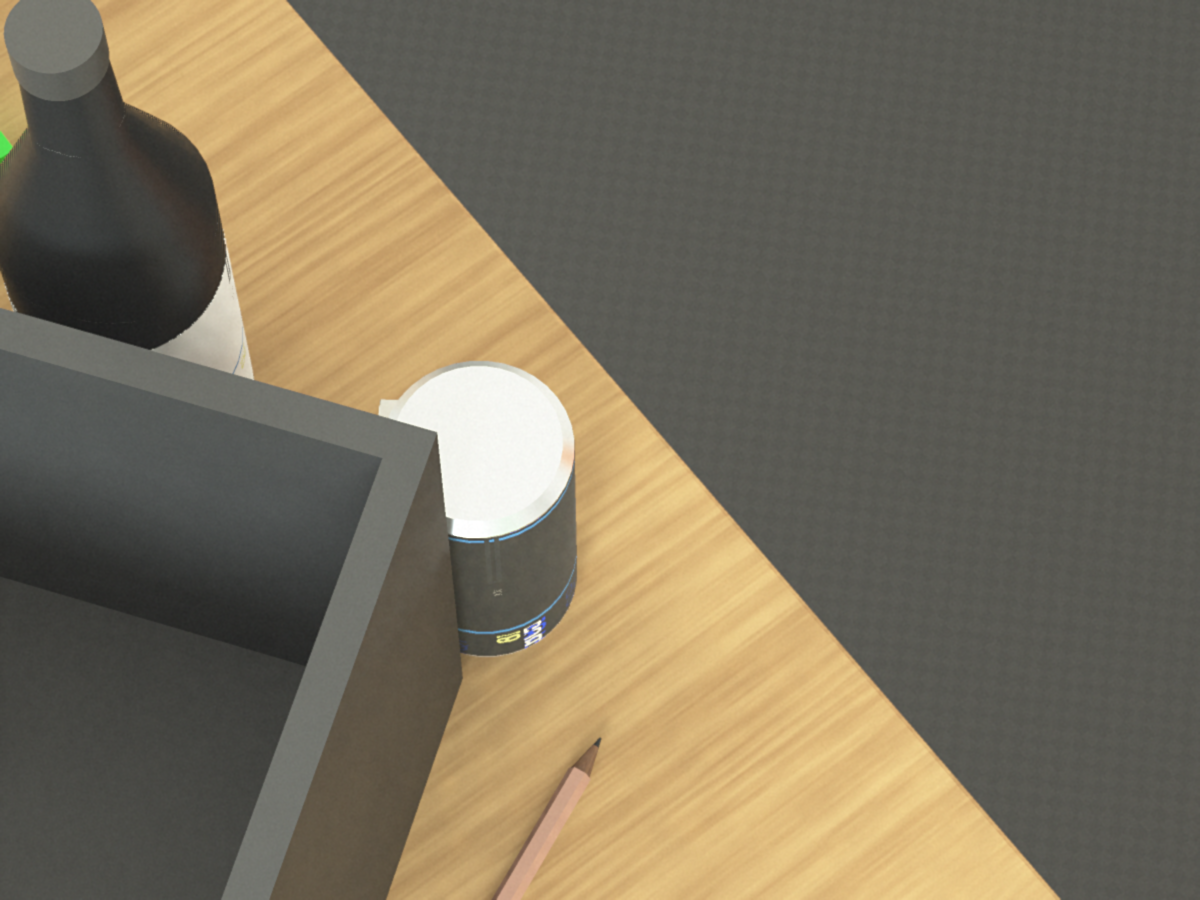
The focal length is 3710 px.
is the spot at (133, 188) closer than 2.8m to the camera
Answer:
Yes.
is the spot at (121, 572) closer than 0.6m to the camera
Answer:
No.
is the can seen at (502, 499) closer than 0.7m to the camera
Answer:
No.
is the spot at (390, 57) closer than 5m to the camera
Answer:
Yes.
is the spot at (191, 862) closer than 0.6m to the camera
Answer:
No.
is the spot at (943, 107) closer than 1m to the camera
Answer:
No.
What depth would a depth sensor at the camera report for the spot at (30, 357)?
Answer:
1.17m.
